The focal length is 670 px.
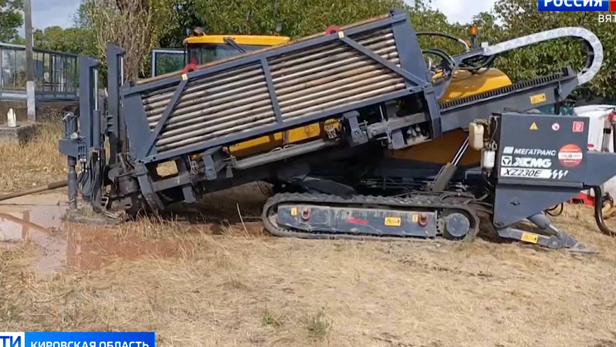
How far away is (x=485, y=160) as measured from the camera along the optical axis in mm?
7023

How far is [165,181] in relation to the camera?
293 inches

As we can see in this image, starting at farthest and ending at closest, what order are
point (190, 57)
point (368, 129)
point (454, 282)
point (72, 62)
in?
point (72, 62) > point (190, 57) > point (368, 129) > point (454, 282)

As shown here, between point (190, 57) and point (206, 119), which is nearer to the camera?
point (206, 119)

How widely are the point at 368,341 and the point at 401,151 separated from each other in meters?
3.66

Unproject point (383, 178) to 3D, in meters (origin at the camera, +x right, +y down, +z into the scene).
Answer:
(0.90, 0.06, 8.06)

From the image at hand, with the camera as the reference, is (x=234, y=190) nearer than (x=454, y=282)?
No

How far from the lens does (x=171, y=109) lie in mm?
7021

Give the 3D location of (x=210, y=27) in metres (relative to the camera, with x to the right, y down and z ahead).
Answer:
(-2.94, -4.39, 20.16)

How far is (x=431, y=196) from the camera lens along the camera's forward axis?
7511 mm

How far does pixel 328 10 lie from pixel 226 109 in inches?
389

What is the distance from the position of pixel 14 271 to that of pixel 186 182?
6.95ft

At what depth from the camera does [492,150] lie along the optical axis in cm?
703

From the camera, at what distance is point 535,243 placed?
7313mm

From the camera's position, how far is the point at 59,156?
12162 millimetres

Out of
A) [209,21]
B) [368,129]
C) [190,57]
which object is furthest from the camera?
[209,21]

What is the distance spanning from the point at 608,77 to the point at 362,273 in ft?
41.8

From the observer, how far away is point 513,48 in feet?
24.0

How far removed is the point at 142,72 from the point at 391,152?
947 cm

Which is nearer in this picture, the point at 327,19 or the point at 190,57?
the point at 190,57

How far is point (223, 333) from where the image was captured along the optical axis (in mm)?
4553

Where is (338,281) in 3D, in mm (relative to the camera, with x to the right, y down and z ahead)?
(265, 933, 5868)

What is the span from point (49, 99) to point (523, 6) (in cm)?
1487
